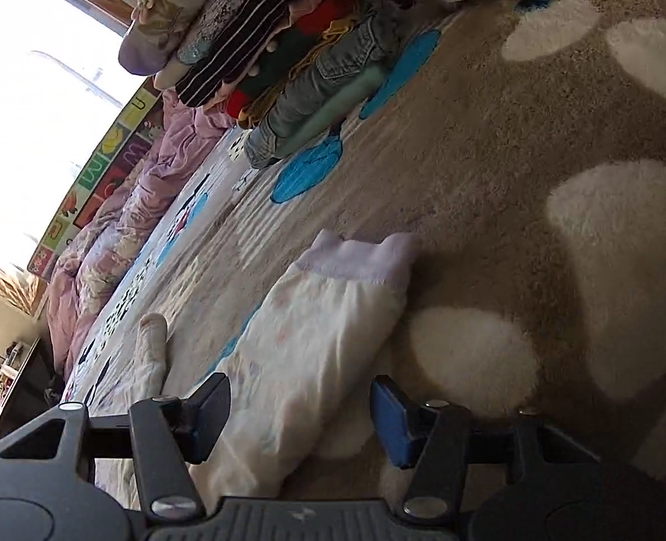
Distance (pixel (x=87, y=78), pixel (x=404, y=218)) (centimetres)	188.8
Distance (pixel (x=644, y=275), pixel (x=67, y=27)) (centimetres)	219.1
Distance (pixel (x=46, y=89), pixel (x=492, y=413)) (centimetres)	208.1
camera-to-pixel (x=404, y=218) distance (centimetres)	19.7
pixel (x=46, y=89) depth estimate (centimetres)	148.0
